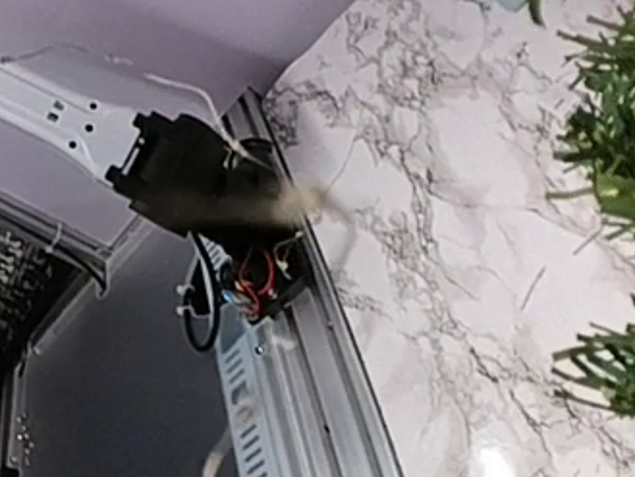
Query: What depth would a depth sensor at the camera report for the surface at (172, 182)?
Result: I'd estimate 50.0 cm.
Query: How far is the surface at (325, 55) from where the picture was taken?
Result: Estimated at 66.7 cm.
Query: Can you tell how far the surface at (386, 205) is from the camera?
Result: About 50.1 cm from the camera.
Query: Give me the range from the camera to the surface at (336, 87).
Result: Maybe 62.2 cm.
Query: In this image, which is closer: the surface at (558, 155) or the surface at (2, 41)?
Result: Pretty sure it's the surface at (558, 155).
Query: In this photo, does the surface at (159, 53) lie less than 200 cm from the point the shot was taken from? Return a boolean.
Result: true
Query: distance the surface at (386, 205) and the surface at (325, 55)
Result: 23.6 cm
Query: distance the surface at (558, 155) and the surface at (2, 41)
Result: About 57.4 cm, straight-line.
